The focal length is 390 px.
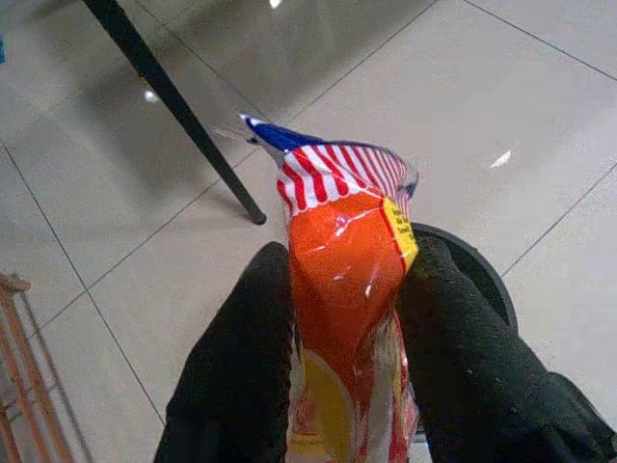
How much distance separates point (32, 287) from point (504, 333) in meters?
1.02

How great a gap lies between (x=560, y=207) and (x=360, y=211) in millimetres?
794

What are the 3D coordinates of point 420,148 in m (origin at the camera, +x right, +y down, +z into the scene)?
(0.229, -0.172, 0.821)

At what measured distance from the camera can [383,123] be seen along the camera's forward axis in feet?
2.81

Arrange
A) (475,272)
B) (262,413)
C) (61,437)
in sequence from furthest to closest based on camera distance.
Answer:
(61,437)
(475,272)
(262,413)

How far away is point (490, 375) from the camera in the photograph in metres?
0.06

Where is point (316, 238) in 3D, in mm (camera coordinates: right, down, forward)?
(1, 2, 77)

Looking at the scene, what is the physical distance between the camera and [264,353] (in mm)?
65

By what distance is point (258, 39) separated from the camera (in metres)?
1.01

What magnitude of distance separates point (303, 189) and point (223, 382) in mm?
40

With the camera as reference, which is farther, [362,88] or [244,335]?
[362,88]

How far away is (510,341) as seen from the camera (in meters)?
0.06

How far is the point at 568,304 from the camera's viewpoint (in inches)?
26.35

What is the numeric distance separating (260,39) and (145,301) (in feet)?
2.30

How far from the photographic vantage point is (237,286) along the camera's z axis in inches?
3.21

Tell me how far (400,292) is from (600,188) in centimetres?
83.7

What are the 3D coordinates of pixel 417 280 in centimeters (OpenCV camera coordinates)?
(2.1, 1.0, 7.8)

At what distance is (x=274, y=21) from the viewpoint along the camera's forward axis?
102.0 cm

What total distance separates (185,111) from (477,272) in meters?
0.42

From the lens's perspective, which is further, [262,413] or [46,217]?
[46,217]

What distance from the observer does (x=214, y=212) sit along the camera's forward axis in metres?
0.85

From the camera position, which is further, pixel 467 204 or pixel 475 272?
pixel 467 204

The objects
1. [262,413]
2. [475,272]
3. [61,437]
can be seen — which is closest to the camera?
[262,413]
